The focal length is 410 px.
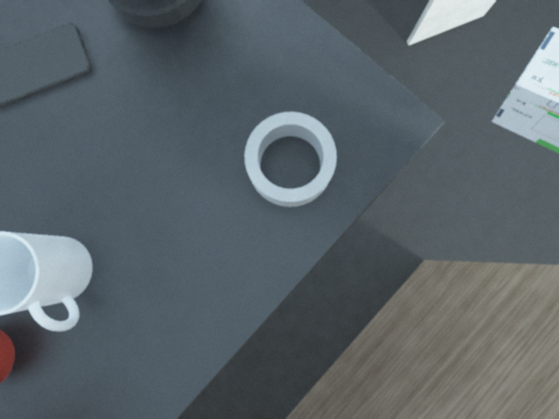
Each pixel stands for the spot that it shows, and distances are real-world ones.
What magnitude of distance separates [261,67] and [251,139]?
120 mm

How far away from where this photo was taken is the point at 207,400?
4.019 ft

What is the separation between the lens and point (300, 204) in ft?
1.656

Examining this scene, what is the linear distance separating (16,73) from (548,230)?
1.393 metres

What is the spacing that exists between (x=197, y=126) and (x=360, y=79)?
0.217 metres

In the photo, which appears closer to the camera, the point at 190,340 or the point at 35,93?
the point at 190,340

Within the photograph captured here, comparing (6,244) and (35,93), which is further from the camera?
(35,93)

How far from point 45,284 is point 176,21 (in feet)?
1.175

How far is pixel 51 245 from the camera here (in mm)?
440

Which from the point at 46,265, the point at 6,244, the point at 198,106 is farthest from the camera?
the point at 198,106

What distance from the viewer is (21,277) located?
1.615 feet

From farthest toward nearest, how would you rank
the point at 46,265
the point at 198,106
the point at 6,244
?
the point at 198,106 > the point at 6,244 > the point at 46,265

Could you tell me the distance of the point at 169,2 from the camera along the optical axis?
509mm

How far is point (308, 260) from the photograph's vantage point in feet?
1.659

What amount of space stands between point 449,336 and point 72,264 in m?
0.640

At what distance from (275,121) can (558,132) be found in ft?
0.922

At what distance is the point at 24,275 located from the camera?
498mm

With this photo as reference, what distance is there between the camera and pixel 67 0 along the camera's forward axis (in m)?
0.550

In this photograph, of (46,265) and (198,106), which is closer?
(46,265)

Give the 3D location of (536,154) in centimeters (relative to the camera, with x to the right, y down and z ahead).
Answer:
(80.5, -17.1, 128.7)

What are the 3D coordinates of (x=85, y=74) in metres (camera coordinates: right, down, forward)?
(-0.253, -0.176, 0.536)

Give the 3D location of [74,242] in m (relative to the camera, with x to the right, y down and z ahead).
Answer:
(-0.250, 0.040, 0.501)

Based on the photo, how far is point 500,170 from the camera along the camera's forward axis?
1283 mm
